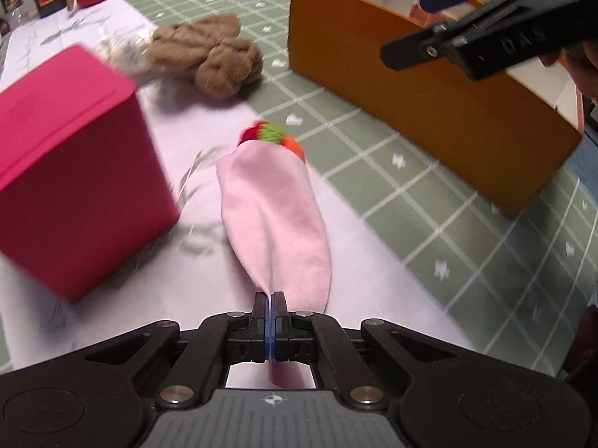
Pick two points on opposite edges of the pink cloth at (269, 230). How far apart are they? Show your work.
Actual size ≈ 5.9 cm
Edges: (230, 243), (320, 215)
Size in the image = √((320 − 230)² + (243 − 215)²) = 94 px
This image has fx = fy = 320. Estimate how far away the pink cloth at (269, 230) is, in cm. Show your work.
Depth = focal length × actual size / size in the image = 320 × 5.9 / 94 = 20.1 cm
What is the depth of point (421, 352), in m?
0.080
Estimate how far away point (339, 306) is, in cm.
20.9
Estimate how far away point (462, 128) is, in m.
0.234
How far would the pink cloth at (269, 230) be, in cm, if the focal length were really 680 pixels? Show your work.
Depth = focal length × actual size / size in the image = 680 × 5.9 / 94 = 42.7 cm
